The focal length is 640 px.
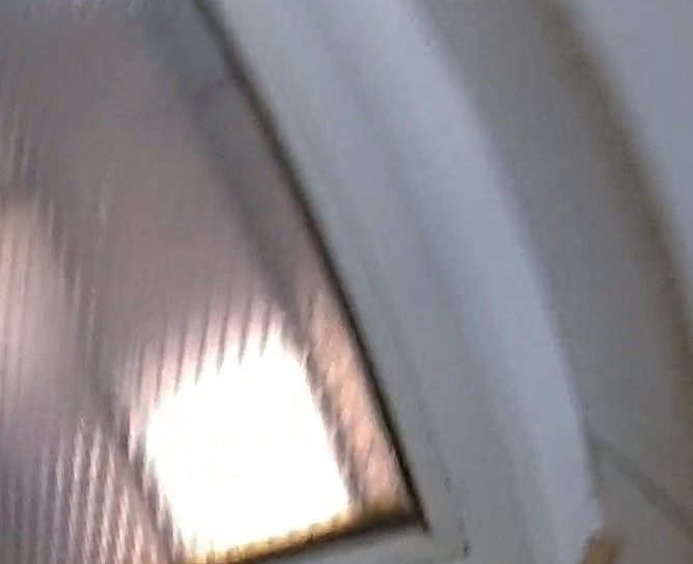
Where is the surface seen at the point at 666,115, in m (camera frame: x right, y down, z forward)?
(0.070, -0.040, 0.123)

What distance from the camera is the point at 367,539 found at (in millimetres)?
291

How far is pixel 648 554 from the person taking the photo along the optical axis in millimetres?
166

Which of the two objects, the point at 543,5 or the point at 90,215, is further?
the point at 90,215

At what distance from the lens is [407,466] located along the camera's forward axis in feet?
0.982

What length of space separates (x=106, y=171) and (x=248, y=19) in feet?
0.358

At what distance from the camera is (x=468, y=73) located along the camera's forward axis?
207 millimetres

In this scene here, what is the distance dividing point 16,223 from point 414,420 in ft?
0.763

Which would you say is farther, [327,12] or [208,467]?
[208,467]

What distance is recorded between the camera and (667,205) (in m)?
0.123

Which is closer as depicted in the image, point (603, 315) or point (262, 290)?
point (603, 315)

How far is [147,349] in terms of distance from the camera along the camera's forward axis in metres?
0.313

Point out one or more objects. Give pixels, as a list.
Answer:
- frosted window [109, 304]

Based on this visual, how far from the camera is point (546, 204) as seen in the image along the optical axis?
0.605ft

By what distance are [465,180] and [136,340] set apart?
186mm

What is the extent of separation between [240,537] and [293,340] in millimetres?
107

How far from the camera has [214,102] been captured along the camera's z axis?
31.6 centimetres

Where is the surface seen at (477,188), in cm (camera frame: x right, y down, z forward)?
(4.7, -3.5, 22.4)
